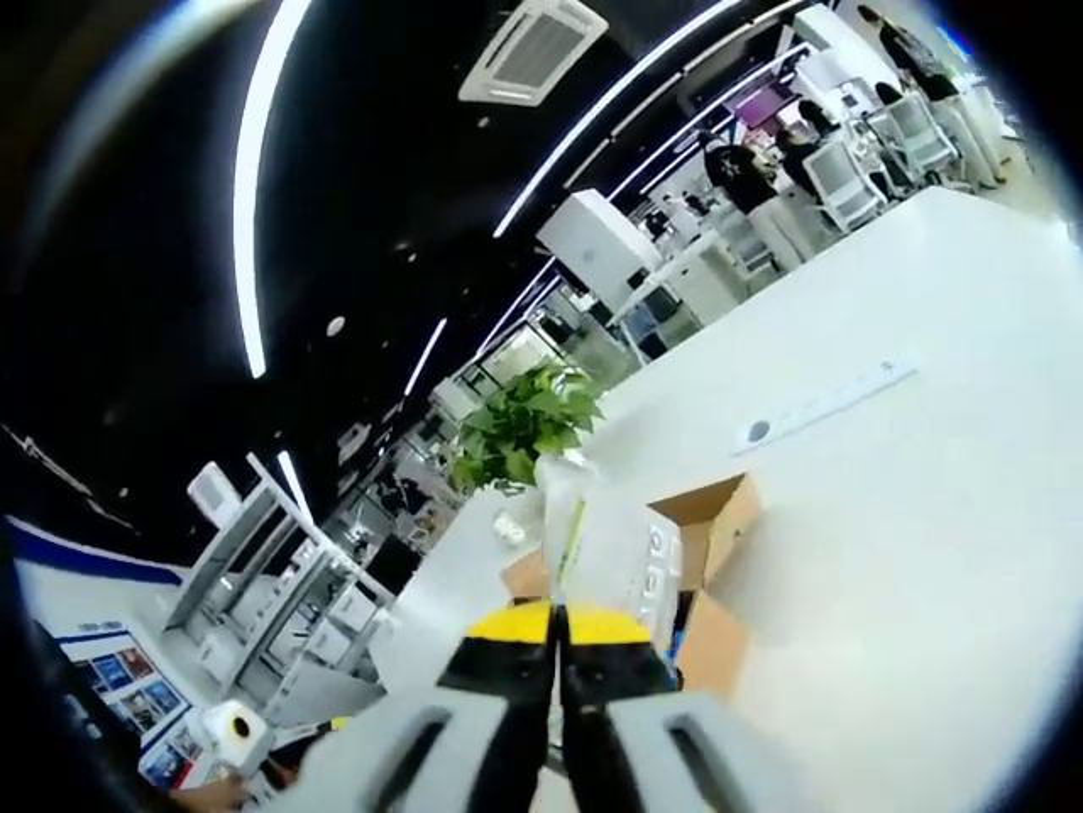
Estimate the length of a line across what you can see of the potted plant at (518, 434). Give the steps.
Actual size ~ 35.7 cm
Endpoints: (462, 487), (584, 374)
Size in the image = sqrt((584 - 462)**2 + (487 - 374)**2) = 166 px
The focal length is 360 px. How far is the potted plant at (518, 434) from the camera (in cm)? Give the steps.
Distance from the camera = focal length * actual size / size in the image = 360 * 35.7 / 166 = 77.4 cm
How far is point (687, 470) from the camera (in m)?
0.530
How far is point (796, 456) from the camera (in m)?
0.352
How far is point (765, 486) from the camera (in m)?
0.365
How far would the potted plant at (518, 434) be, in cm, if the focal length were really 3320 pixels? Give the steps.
Distance from the camera = focal length * actual size / size in the image = 3320 * 35.7 / 166 = 714.0 cm
